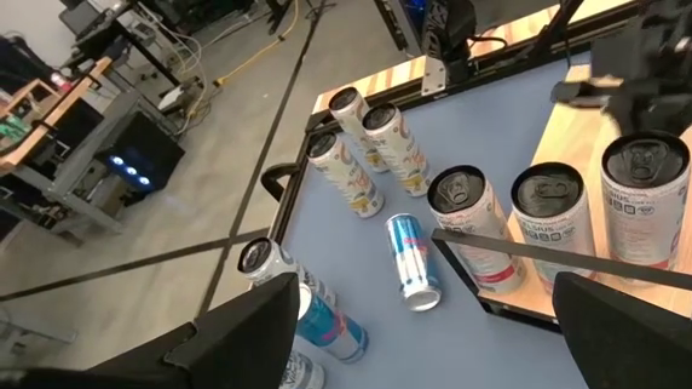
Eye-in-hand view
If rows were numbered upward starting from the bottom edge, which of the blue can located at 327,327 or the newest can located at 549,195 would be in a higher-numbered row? The newest can
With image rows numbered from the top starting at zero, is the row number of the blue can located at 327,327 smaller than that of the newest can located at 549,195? No
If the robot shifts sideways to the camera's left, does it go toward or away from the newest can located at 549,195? Away from
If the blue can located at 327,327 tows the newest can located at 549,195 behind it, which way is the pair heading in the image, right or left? Left
